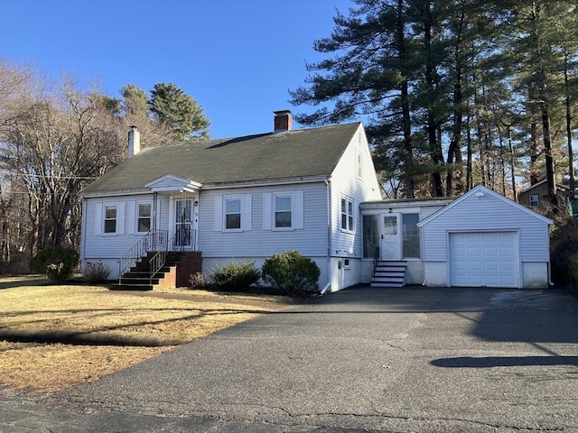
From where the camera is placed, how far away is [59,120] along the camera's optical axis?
30.9 metres

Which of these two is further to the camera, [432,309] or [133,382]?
[432,309]

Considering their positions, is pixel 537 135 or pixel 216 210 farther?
pixel 537 135

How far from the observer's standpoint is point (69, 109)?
3153 cm

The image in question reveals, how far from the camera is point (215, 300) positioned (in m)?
13.3

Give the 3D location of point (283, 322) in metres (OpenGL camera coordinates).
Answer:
(-0.13, -2.30, -10.03)

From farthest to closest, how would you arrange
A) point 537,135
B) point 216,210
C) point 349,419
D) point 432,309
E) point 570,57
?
point 537,135 > point 570,57 > point 216,210 > point 432,309 > point 349,419

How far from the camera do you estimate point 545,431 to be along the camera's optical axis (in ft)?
13.0

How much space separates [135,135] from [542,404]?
951 inches

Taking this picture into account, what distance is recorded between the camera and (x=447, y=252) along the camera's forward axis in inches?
708

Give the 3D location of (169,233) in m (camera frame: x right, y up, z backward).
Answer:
(-5.04, -0.70, -19.47)

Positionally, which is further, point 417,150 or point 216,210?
point 417,150

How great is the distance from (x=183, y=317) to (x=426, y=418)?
7047mm

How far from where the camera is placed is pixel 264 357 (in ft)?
23.0

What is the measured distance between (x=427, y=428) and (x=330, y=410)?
1.00 m

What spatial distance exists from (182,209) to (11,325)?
10071 mm

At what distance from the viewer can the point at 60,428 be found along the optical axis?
4.57 metres

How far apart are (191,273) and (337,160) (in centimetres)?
720

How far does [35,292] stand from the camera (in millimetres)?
15281

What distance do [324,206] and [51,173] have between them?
22628 mm

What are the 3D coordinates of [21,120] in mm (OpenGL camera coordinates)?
(-16602, 5963, -28656)

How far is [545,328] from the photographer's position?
864 centimetres

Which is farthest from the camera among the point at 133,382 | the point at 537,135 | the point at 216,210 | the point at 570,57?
the point at 537,135
